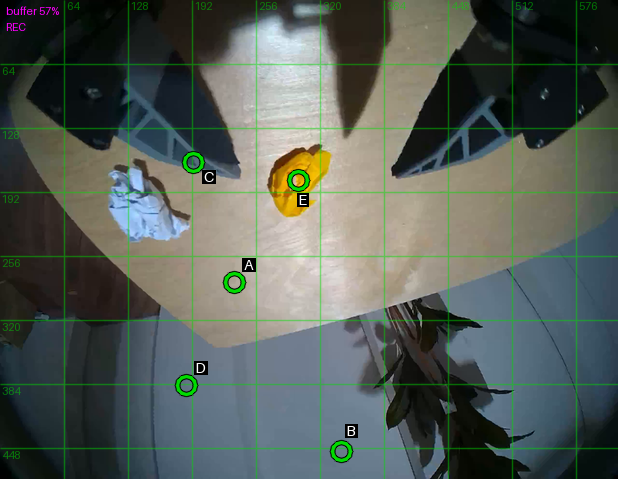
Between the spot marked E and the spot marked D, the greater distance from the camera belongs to the spot marked D.
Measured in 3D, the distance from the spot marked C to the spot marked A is 0.188 m.
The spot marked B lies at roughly 1.086 m from the camera.
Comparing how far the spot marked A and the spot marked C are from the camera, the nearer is the spot marked C.
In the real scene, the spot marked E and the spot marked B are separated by 1.491 m, point to point.
